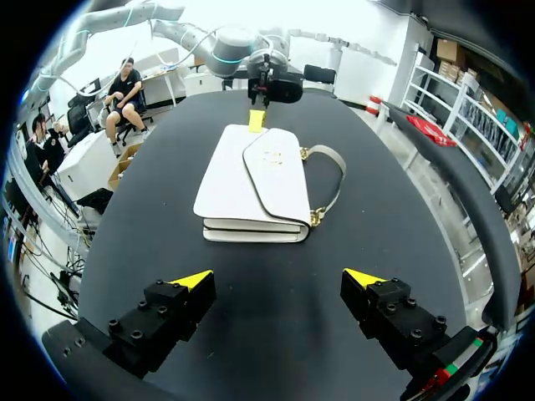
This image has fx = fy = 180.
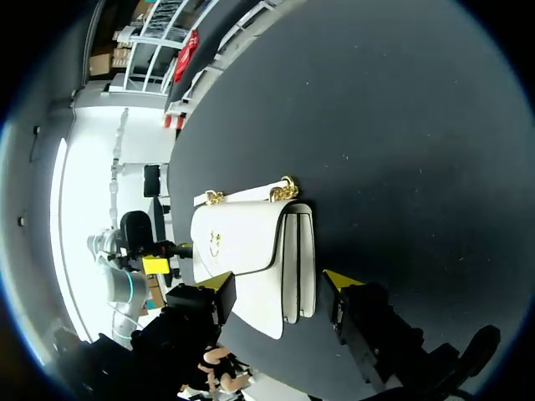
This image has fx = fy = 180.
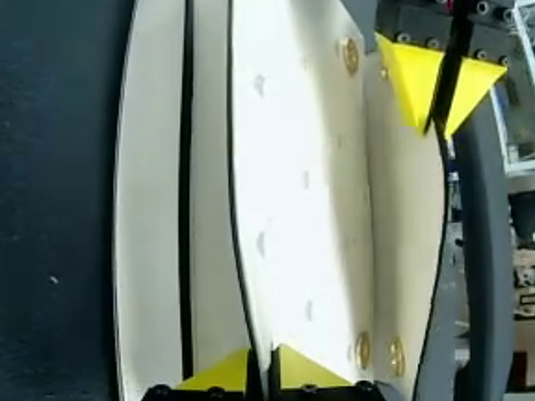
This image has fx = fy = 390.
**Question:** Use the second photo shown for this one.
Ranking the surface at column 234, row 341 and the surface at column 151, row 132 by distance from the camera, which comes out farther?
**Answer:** The surface at column 151, row 132 is further away.

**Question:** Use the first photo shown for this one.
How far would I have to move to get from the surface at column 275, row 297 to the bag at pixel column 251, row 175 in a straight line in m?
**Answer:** Somewhere around 0.146 metres.

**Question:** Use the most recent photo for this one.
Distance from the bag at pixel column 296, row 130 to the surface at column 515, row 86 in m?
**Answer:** Somewhere around 3.001 metres.

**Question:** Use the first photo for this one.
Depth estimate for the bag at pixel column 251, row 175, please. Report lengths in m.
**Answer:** I'd say 0.207 metres.

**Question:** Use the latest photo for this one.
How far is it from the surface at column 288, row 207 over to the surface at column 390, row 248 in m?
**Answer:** 0.072 metres or so.

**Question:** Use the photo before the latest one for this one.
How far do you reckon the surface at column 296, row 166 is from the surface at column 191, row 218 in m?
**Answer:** About 0.355 metres, straight-line.

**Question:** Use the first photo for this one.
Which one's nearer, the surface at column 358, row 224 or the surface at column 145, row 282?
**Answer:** The surface at column 145, row 282 is closest.

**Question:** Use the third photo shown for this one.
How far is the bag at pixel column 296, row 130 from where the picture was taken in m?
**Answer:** The camera is 0.133 metres from the bag at pixel column 296, row 130.

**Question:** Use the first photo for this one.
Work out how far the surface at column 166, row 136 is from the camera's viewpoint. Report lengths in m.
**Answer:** Estimated at 0.368 metres.

